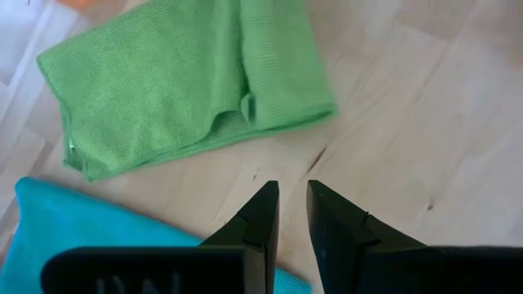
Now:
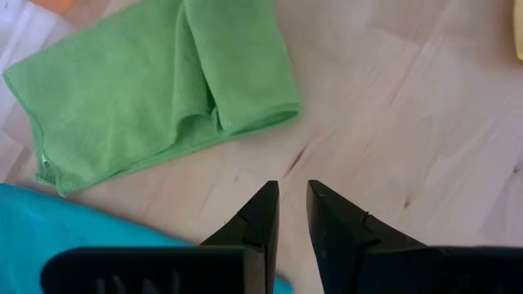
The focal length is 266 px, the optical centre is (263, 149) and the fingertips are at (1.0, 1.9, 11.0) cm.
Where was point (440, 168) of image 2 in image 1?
[467, 170]
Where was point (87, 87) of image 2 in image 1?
[117, 76]
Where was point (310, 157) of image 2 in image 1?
[332, 155]
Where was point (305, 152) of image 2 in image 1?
[327, 150]
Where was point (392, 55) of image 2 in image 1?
[418, 51]
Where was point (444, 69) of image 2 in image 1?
[472, 66]
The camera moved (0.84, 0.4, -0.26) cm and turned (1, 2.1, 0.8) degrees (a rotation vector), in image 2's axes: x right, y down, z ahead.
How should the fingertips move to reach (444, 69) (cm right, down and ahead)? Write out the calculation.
In image 1: (472, 66)
Lens distortion: small, but the point shifts too little to triangulate reliably
Depth by eye ≈ 20.5 cm
Right of the camera ≈ 14.1 cm
Down from the camera ≈ -6.3 cm
From the fingertips = (right, down, depth) − fingertips = (14.1, -6.3, 20.5) − (1.0, 1.9, 11.0) = (13.1, -8.2, 9.5) cm
If I closed now, would that point be between the fingertips? no
